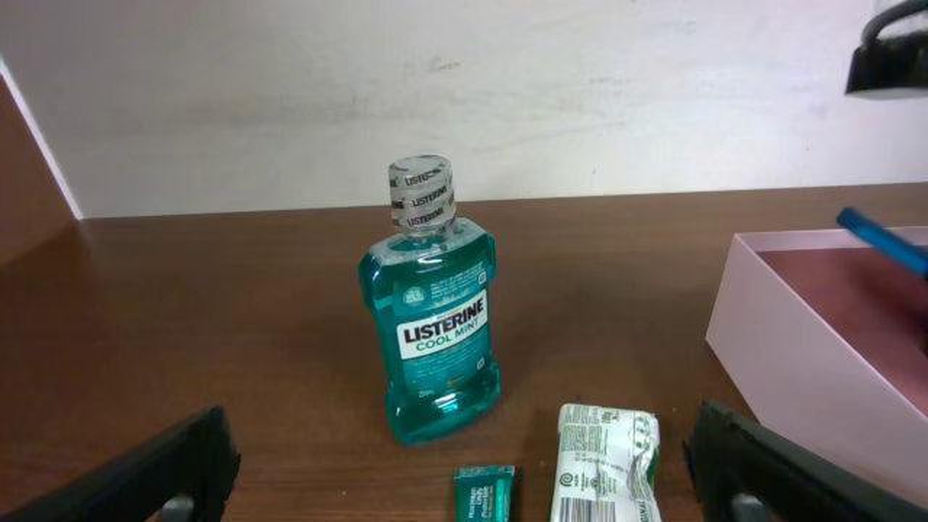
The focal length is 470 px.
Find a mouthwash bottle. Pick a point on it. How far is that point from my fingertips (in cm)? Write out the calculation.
Where the fingertips would meet: at (460, 428), depth ~ 9.5 cm
Mouthwash bottle: at (427, 270), depth ~ 23.8 cm
Ahead = object depth - fingertip depth = 23.8 - 9.5 = 14.3 cm
Right of the fingertips ~ -1.8 cm
Down from the fingertips ~ -2.9 cm
Total distance = sqrt(ahead**2 + right**2 + down**2) = sqrt(14.3**2 + (-1.8)**2 + (-2.9)**2) = 14.7 cm
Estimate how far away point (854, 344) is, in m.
0.350
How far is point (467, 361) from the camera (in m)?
0.279
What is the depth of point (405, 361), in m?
0.261
